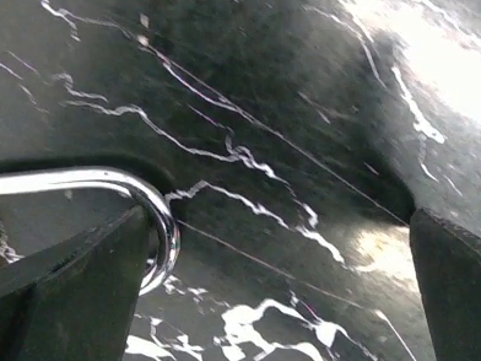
<question>Which side of the fingers is the chrome shackle @ (75, 182) on, and how far over?</question>
<answer>6.2 centimetres left</answer>
<question>how much further forward from the fingertips to the chrome shackle @ (75, 182)</question>
<answer>0.5 centimetres</answer>
